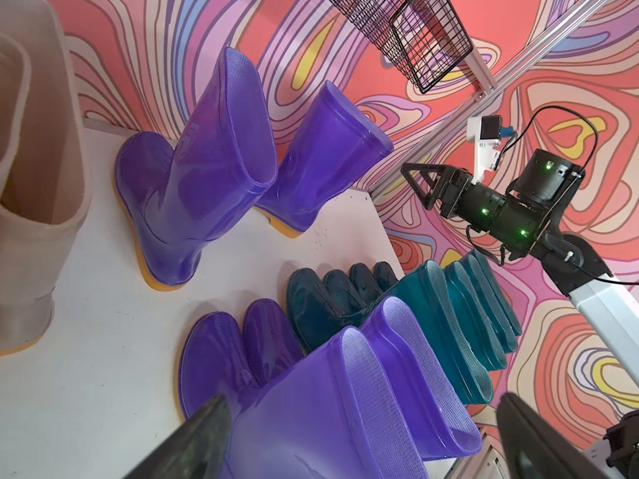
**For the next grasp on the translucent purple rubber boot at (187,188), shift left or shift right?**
Left.

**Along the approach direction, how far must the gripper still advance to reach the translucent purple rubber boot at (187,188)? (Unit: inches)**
~8.7 inches.

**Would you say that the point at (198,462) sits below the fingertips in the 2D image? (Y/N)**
Y.

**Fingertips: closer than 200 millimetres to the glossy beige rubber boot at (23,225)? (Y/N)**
Y.

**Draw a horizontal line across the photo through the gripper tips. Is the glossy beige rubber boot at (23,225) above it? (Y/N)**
Y.

